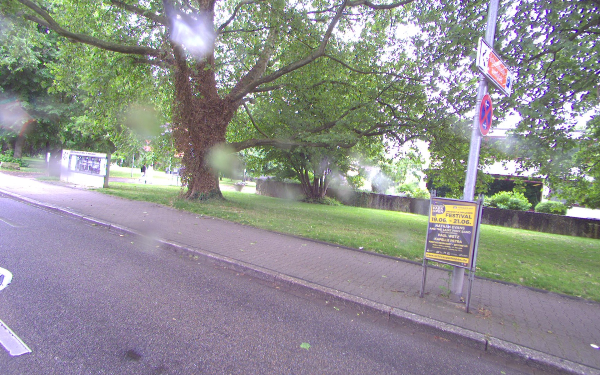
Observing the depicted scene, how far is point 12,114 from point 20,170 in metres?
6.86

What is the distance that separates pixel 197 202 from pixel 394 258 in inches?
359

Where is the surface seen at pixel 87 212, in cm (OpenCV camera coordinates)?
(-645, 49, 927)

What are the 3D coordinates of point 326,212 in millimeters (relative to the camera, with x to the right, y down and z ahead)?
(1424, 886, 17514)

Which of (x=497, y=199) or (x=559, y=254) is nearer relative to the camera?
(x=559, y=254)

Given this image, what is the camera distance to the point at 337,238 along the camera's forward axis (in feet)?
27.2

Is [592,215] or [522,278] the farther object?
[592,215]

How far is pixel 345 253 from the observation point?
7.28 metres

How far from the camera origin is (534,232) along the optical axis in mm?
17572

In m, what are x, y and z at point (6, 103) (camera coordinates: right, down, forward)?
(-24.04, -7.25, 25.17)

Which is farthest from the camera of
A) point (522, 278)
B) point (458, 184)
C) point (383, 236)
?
point (458, 184)

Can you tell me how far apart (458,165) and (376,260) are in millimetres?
12673

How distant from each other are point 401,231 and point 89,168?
16.6 m

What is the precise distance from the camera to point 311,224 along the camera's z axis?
1044 cm

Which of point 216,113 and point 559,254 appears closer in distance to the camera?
point 559,254

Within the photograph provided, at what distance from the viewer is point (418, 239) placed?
982 cm

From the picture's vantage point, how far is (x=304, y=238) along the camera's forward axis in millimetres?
8369

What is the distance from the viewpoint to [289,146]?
15226 mm

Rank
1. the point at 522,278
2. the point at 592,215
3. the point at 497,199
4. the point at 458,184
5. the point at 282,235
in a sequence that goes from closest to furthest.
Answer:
the point at 522,278
the point at 282,235
the point at 458,184
the point at 497,199
the point at 592,215

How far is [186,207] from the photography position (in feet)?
38.1

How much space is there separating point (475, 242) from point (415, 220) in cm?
1435

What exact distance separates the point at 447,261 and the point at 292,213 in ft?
32.0

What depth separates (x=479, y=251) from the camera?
4.31 m
